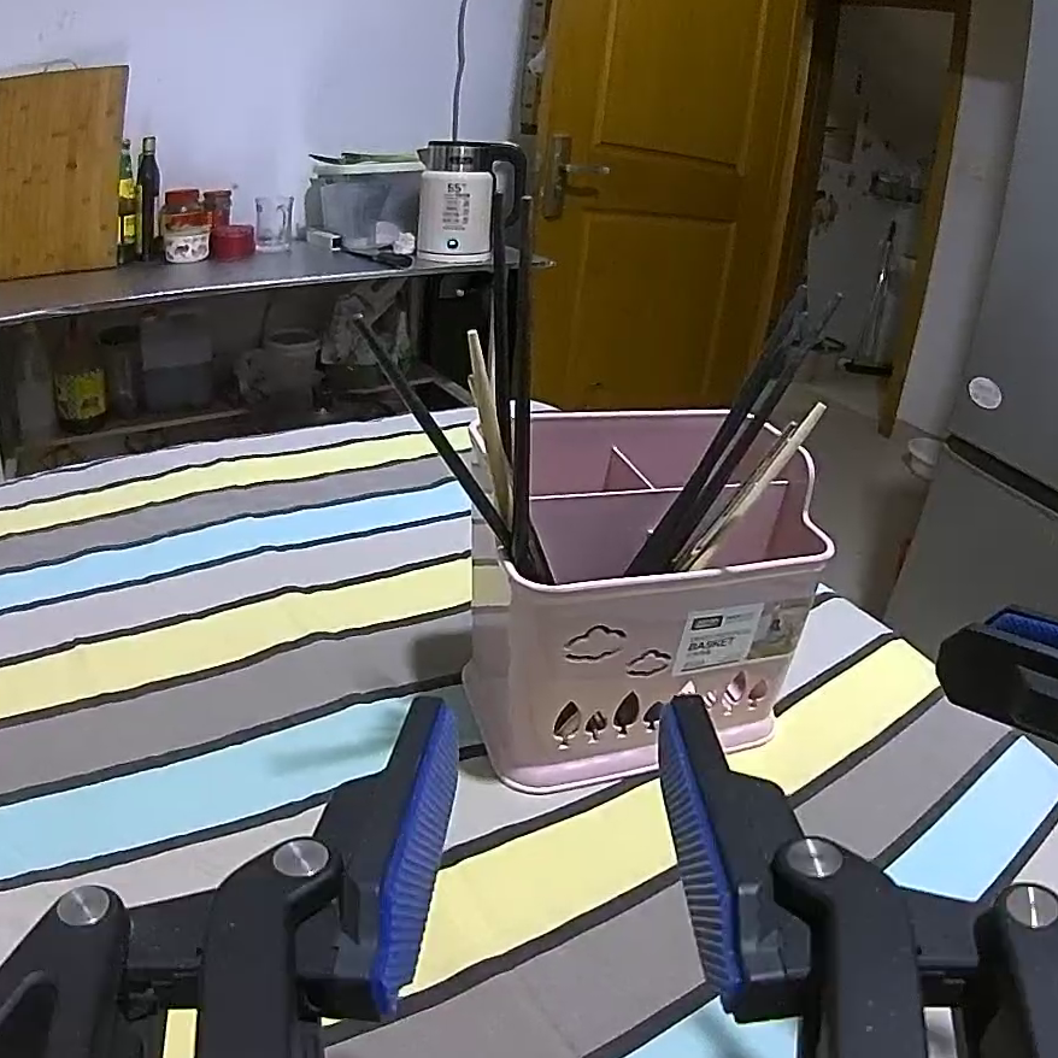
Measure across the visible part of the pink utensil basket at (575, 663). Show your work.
Physical size ~ 17.2 cm
Opposite edges: (648, 412), (648, 769)
Size in the image = 769 - 412 = 357 px
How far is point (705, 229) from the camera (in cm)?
181.4
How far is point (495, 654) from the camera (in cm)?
31.1
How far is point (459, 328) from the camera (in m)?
1.694
